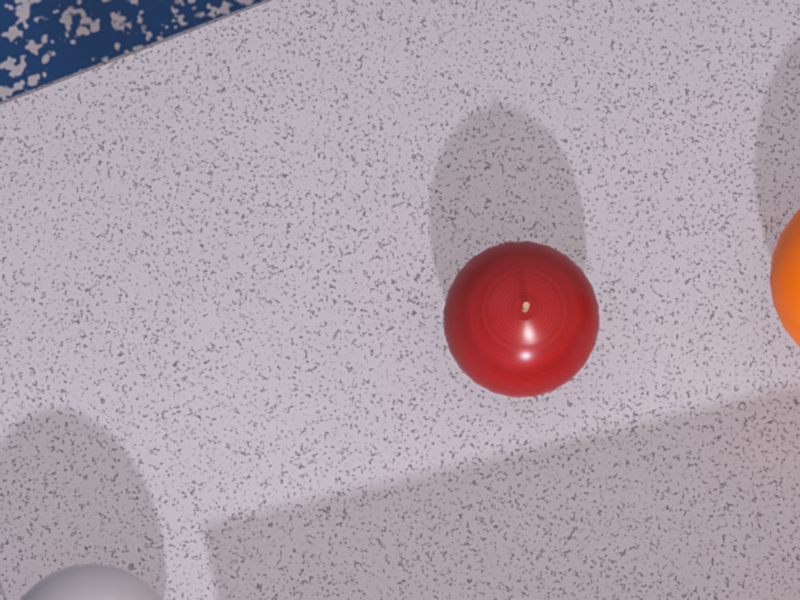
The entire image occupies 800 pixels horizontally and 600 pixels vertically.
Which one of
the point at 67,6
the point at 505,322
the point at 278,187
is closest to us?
the point at 505,322

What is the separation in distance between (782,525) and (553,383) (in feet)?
0.375

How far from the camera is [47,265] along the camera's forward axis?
36.24 inches

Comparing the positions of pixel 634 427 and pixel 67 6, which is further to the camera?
pixel 67 6

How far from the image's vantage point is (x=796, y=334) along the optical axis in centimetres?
87.5

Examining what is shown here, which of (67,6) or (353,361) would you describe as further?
(67,6)

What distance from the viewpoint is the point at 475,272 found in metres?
0.872

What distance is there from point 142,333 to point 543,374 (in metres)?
0.168

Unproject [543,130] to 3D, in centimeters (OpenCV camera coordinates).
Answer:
(5.9, -7.0, 92.8)

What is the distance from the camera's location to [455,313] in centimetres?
87.3

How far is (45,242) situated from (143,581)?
0.151 metres

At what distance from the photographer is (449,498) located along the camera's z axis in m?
0.906

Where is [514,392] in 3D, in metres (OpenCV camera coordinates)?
(0.044, 0.036, 0.877)

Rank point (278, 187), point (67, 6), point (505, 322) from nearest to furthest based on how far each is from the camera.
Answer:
1. point (505, 322)
2. point (278, 187)
3. point (67, 6)

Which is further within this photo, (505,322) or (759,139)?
(759,139)

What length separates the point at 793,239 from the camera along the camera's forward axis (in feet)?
2.852

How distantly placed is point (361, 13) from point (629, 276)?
0.510ft

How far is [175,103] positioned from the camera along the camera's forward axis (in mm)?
930

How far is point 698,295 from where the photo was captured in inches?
36.14

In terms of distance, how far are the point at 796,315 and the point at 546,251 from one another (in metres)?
0.099

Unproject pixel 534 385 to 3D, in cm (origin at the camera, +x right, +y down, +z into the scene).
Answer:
(5.2, 3.3, 87.1)

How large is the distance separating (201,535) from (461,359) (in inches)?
5.06

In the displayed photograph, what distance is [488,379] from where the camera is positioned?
873 millimetres
